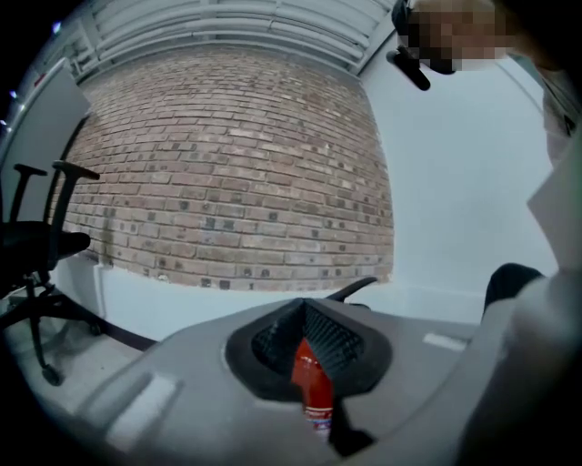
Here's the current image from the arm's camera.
The camera sees the spot at pixel (281,167) at a depth of 59 cm.
The distance of the spot at pixel (406,163) from the spot at pixel (336,118) is about 55 cm.
From the lens, the spot at pixel (262,208) is about 55 cm away.
From where the picture was taken, the spot at pixel (316,234) is about 61 cm away.
Comparing the spot at pixel (336,118) with the spot at pixel (205,255), the object at greater depth is the spot at pixel (336,118).
